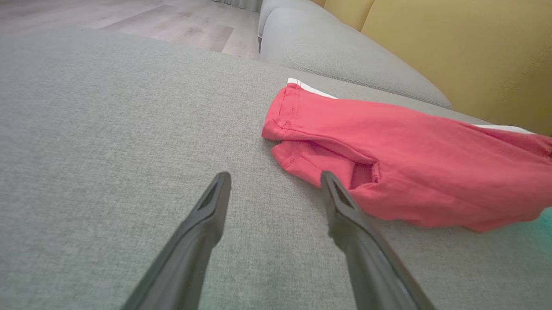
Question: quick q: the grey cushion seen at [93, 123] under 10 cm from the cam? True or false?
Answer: false

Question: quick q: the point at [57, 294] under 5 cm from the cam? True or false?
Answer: false

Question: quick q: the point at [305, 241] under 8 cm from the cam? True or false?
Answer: false

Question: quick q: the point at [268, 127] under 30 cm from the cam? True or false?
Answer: true

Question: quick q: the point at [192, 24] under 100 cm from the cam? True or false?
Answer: false

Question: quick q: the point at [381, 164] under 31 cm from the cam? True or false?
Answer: true

